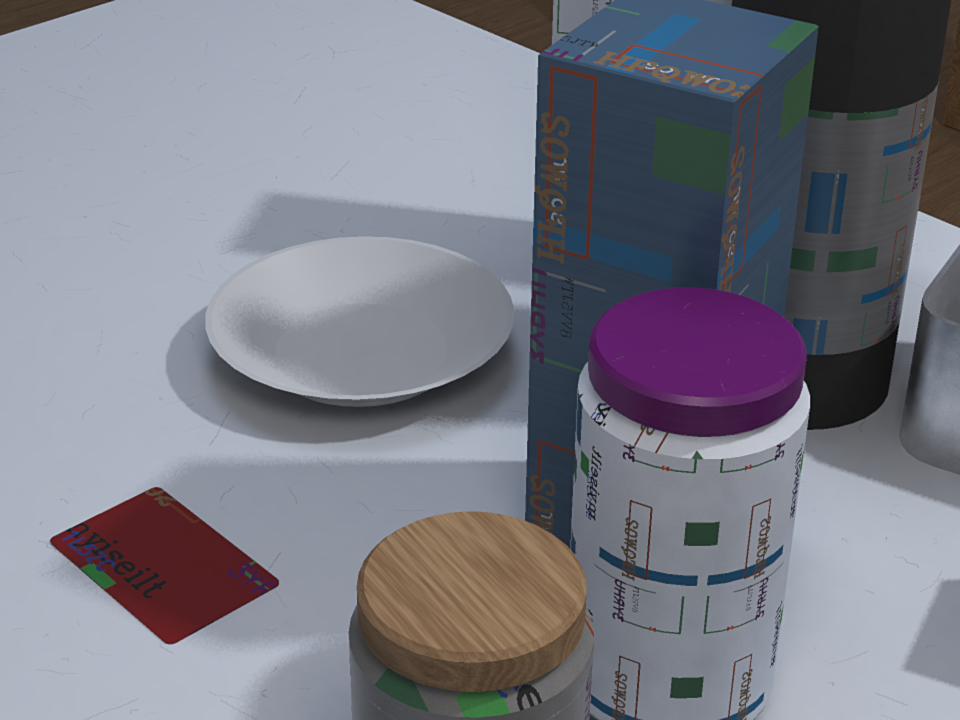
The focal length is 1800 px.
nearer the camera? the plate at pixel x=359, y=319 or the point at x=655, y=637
the point at x=655, y=637
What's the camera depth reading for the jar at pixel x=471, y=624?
50.9 centimetres
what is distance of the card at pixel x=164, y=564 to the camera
71.9 centimetres
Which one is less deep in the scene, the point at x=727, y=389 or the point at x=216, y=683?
the point at x=727, y=389
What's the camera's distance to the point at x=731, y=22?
63.2 centimetres
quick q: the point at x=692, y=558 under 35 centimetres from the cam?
no
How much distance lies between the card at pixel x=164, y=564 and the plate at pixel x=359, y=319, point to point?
19.3 centimetres
